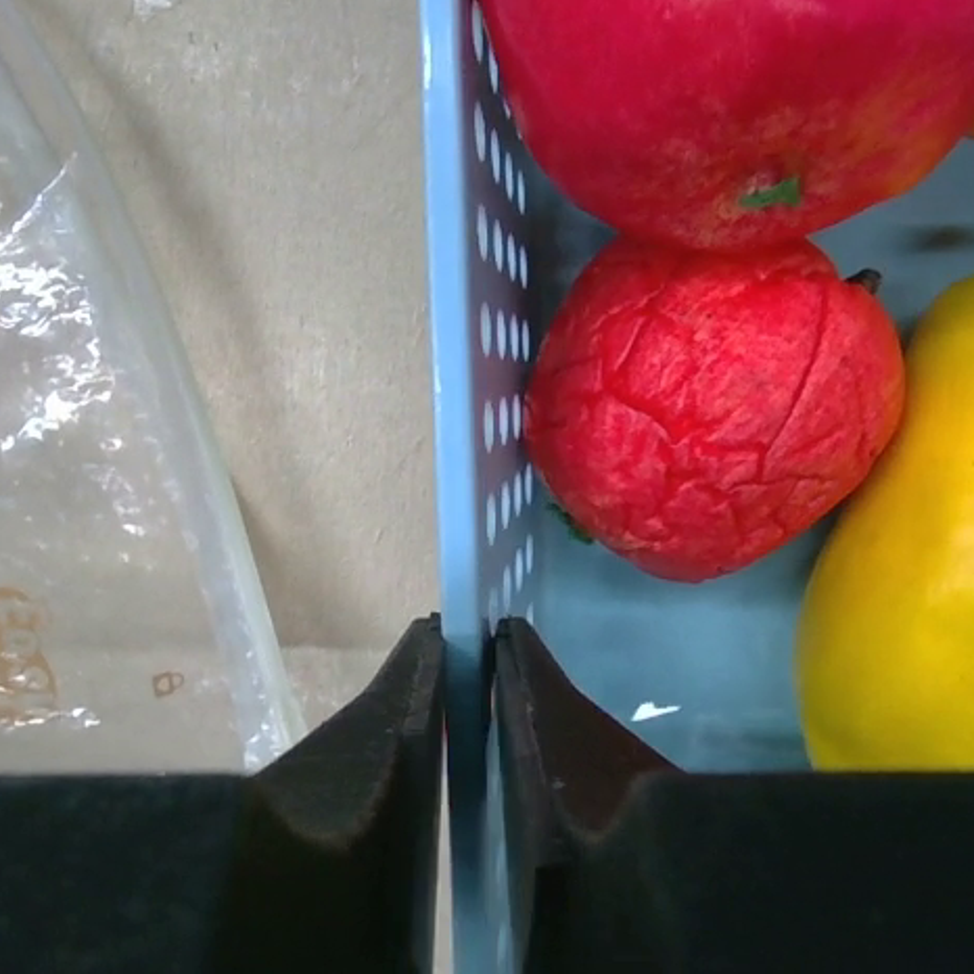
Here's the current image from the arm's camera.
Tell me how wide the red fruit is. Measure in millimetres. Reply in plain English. roughly 59 mm
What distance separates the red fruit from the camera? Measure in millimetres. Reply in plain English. Its depth is about 146 mm.
